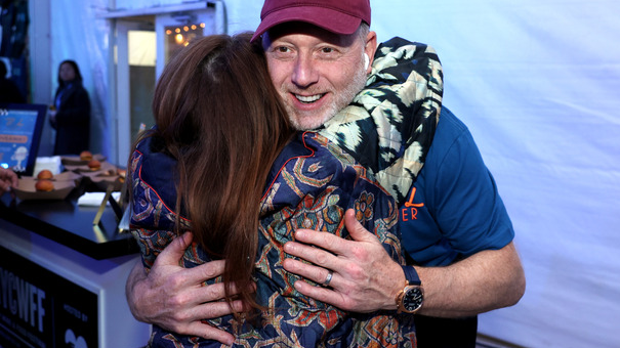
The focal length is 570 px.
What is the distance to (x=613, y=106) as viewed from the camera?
282 cm

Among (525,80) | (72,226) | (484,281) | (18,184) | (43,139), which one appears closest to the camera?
(484,281)

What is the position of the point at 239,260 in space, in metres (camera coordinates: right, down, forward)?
(-0.13, 0.16, 1.03)

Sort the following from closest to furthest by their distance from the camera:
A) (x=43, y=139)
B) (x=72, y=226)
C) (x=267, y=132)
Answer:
(x=267, y=132), (x=72, y=226), (x=43, y=139)

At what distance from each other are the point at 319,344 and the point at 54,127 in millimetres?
6638

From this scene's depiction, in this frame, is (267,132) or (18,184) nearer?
(267,132)

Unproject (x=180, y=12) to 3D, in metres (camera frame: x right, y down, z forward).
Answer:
(-1.32, -1.66, 5.80)

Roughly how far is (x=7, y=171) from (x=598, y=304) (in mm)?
2998

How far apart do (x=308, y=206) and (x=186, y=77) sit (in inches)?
14.5

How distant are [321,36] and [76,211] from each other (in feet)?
4.84

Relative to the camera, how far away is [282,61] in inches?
52.1

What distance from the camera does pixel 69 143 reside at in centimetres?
669

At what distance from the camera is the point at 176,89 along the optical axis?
45.3 inches

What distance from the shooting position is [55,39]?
7702 mm

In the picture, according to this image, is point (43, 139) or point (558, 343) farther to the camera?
point (43, 139)

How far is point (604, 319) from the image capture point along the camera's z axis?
118 inches

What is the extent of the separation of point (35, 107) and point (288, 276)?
2.40 meters

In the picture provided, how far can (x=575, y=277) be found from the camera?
3.07 m

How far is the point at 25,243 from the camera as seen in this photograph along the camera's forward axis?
2.38m

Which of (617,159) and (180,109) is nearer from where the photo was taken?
(180,109)

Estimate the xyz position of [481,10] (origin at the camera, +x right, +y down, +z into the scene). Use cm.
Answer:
(96, -92, 316)

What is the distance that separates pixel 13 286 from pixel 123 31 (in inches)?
195

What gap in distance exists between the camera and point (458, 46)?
3290 mm
